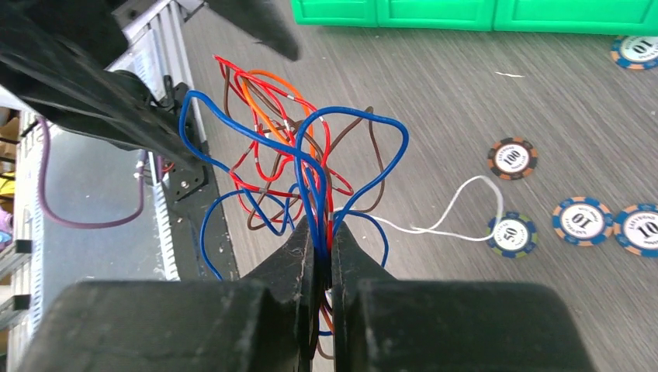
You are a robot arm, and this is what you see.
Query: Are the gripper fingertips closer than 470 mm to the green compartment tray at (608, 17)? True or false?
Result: true
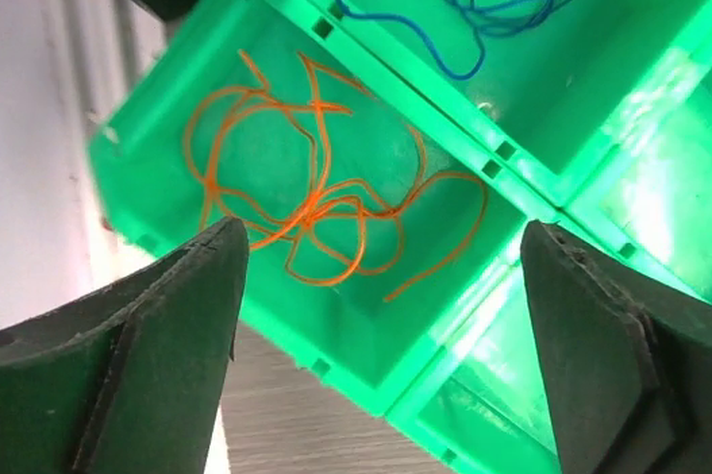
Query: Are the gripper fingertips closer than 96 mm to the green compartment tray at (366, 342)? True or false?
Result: false
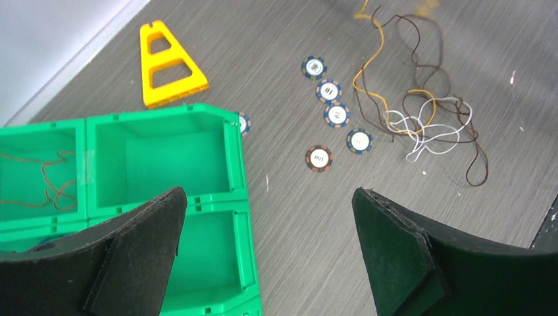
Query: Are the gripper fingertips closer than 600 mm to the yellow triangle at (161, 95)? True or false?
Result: true
